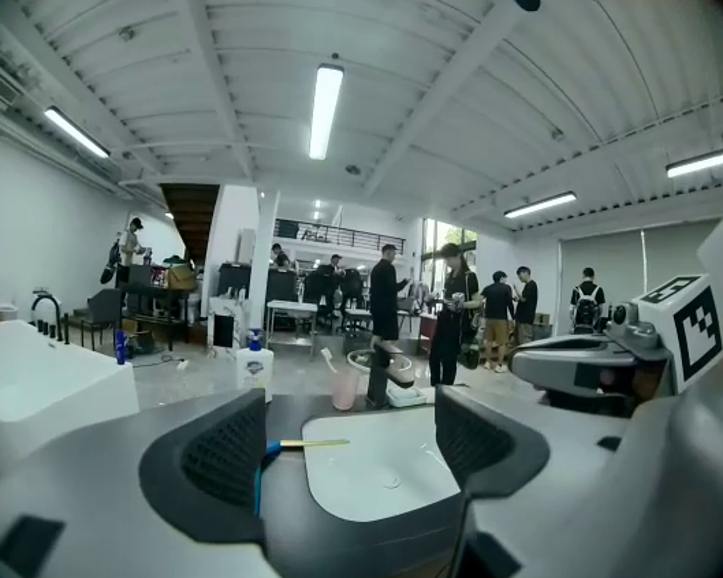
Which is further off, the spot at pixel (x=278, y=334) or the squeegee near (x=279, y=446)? spot at pixel (x=278, y=334)
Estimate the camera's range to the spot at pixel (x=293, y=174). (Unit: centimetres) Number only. 327.8
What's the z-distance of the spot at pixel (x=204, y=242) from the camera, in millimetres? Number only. 4309
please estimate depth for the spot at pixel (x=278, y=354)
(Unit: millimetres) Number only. 3131
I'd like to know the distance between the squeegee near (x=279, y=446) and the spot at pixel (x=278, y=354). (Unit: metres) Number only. 3.128
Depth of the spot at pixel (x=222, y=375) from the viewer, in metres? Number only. 2.102
